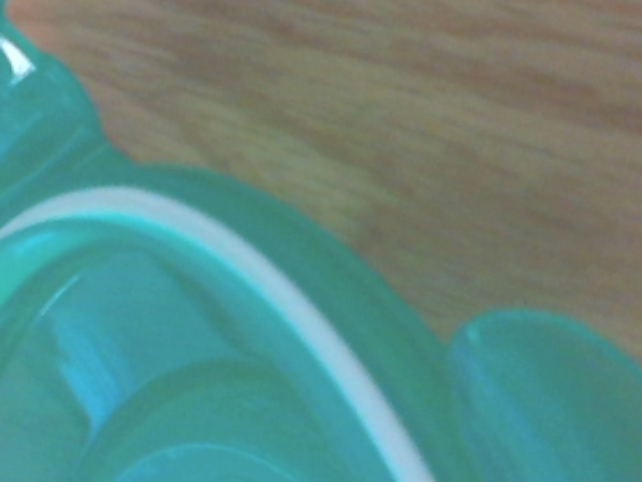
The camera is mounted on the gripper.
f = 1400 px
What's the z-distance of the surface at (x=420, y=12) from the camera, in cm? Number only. 16.3
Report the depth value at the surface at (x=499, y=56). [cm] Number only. 15.7
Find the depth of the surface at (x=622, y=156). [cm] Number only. 14.8
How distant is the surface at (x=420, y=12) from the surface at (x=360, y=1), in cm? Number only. 0.9
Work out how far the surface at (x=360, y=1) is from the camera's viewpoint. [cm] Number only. 16.9
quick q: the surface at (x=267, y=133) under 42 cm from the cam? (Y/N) Y
